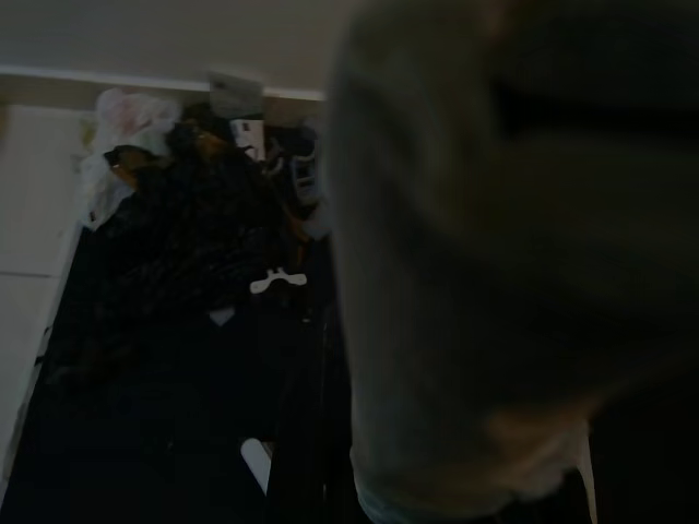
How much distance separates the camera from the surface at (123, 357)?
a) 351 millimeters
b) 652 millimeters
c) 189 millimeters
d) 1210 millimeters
b)

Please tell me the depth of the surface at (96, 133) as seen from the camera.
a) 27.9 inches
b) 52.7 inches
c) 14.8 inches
a)

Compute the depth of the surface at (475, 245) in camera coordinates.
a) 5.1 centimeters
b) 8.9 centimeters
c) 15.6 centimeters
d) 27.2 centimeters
a)

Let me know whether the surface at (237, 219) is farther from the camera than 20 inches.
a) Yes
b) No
a)

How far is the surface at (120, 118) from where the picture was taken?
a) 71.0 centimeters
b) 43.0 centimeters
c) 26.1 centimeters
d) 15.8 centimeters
a)

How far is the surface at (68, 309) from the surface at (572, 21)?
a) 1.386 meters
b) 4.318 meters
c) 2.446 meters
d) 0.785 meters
d)

